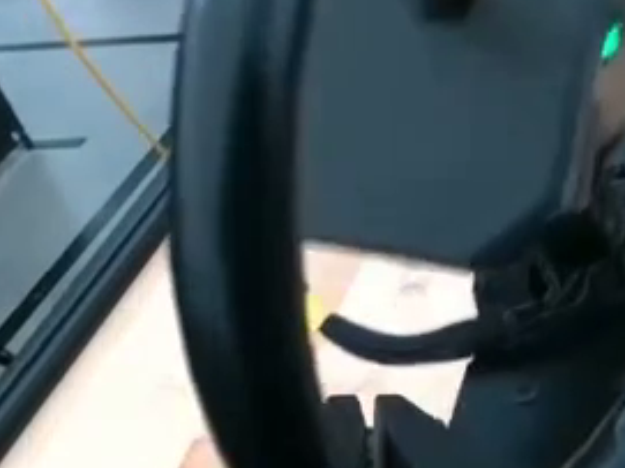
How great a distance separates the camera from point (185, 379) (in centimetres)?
44.3

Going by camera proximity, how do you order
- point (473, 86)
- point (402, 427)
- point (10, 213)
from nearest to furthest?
point (402, 427) → point (473, 86) → point (10, 213)

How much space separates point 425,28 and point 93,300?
0.43m

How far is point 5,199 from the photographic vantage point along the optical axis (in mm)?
2562

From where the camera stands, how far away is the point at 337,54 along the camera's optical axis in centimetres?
11.7

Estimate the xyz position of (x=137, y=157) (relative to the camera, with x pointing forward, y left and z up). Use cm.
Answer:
(257.3, 60.3, 25.8)

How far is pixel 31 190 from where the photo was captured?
2.58 m

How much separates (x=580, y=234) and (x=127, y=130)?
2.71 meters

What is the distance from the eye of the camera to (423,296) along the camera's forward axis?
1.472 feet

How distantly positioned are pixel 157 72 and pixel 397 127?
3.07 metres

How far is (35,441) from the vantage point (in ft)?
1.42

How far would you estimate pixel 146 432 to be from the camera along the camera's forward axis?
0.42 meters

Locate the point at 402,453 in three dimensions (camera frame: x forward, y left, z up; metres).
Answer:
(0.086, -0.010, -0.026)

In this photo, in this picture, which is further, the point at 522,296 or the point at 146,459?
the point at 146,459

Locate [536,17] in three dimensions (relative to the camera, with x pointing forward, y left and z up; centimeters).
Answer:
(11.6, -3.4, 3.2)

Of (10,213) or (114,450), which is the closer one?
(114,450)

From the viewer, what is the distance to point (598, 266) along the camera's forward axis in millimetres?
167

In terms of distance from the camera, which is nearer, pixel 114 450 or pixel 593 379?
pixel 593 379

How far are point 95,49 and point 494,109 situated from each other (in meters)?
3.53

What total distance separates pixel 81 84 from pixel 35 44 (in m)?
0.66

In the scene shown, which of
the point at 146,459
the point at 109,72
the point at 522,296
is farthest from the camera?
the point at 109,72

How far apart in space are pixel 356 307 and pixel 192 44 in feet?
1.35

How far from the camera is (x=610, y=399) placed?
13.5 cm
